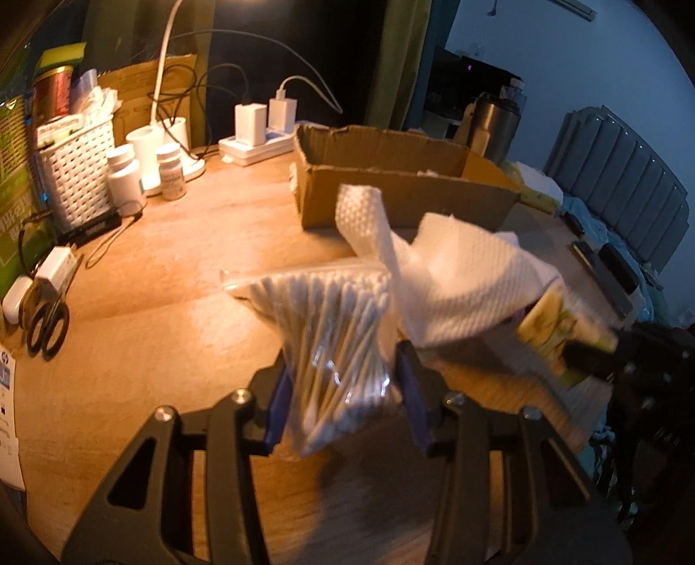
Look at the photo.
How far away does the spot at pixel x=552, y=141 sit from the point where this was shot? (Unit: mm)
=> approx. 1344 mm
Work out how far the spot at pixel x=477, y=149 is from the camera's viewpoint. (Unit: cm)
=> approx. 39.7 cm
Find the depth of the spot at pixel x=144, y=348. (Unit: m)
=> approx. 0.136 m
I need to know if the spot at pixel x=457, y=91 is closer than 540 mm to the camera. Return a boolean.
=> false
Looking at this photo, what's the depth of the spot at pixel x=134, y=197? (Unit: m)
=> approx. 0.213 m
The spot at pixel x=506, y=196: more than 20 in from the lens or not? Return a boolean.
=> false
